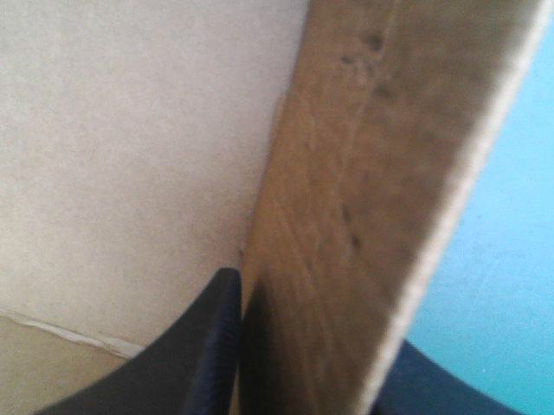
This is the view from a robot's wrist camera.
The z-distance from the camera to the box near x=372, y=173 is 7 cm.
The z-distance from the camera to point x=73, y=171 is 16 cm.
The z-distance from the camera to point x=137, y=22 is 15 cm.
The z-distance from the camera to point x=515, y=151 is 16 cm.
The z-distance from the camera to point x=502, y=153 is 16 cm.
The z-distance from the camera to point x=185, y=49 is 16 cm.
